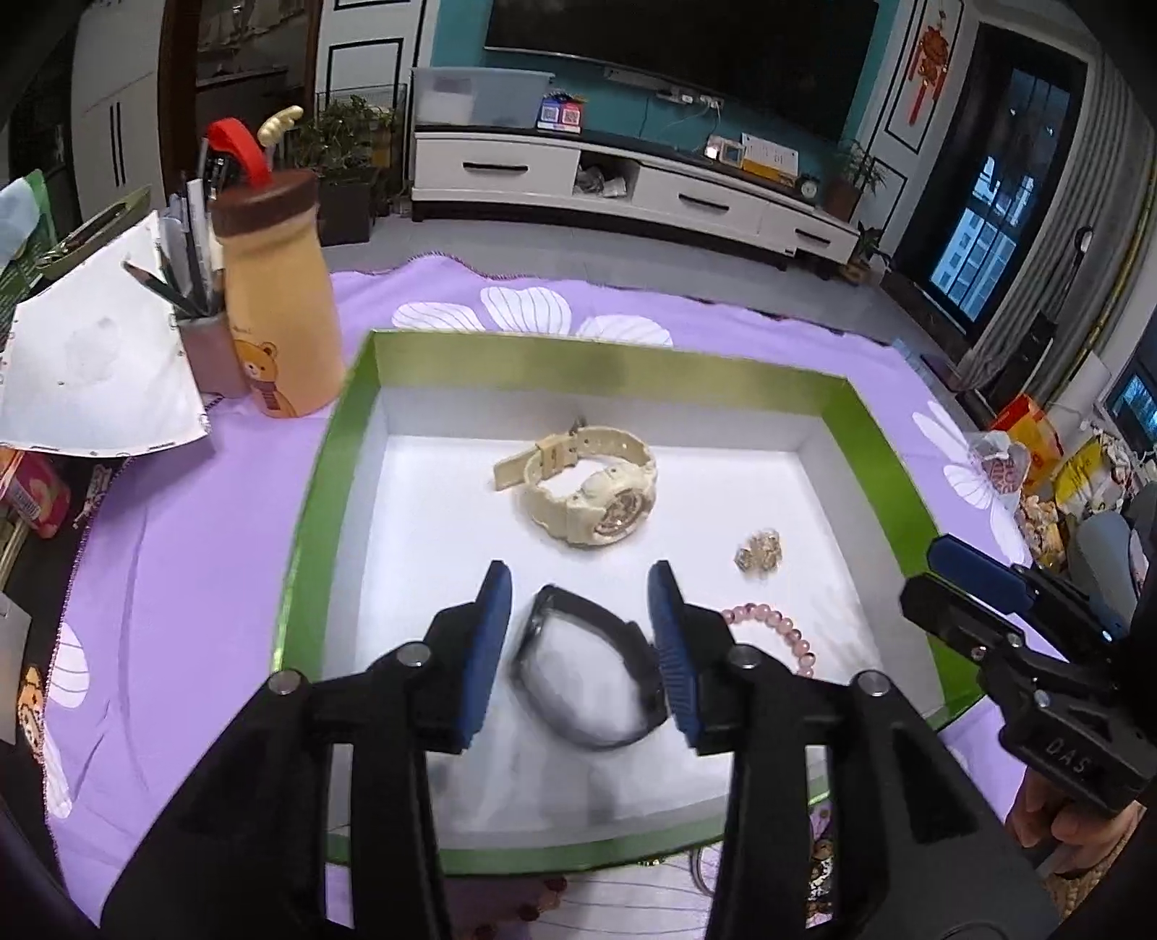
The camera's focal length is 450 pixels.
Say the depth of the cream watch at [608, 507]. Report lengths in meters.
The cream watch at [608, 507] sits about 0.192 m away.
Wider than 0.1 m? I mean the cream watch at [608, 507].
No
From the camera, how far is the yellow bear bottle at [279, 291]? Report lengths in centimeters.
18.0 cm.
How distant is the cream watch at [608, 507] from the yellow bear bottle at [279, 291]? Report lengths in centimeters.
It comes to 19.9 cm.
